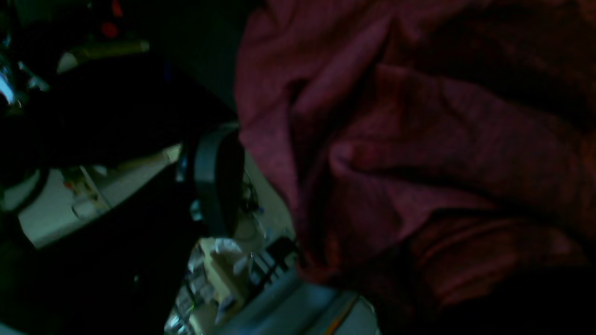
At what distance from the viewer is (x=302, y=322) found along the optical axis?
0.698 ft

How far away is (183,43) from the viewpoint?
11.55 inches

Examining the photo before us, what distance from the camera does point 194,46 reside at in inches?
11.02

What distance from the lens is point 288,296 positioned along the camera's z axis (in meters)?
0.226

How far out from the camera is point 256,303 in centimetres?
22.6

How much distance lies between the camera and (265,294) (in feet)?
0.760
